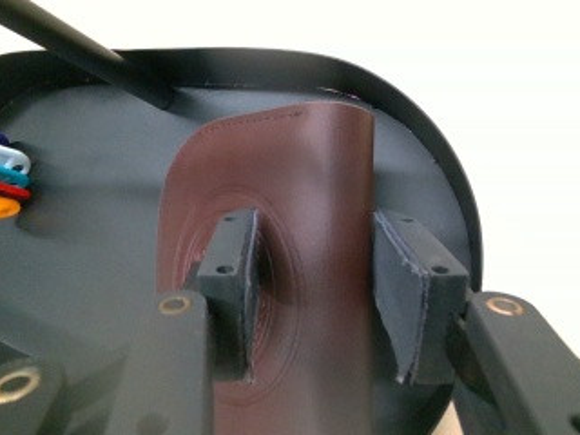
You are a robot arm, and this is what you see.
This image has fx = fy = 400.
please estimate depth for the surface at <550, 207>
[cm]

It's 13.0 centimetres away.

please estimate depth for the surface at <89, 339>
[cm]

It's 18.6 centimetres away.

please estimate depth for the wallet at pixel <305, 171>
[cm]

It's 9.9 centimetres away.

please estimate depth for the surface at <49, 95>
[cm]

It's 22.2 centimetres away.

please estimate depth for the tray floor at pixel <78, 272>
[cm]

It's 19.5 centimetres away.

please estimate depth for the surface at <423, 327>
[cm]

It's 7.6 centimetres away.

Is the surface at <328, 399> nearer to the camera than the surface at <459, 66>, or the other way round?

Closer: the surface at <328, 399>

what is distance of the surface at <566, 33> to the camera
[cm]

Depth: 13.6 centimetres.

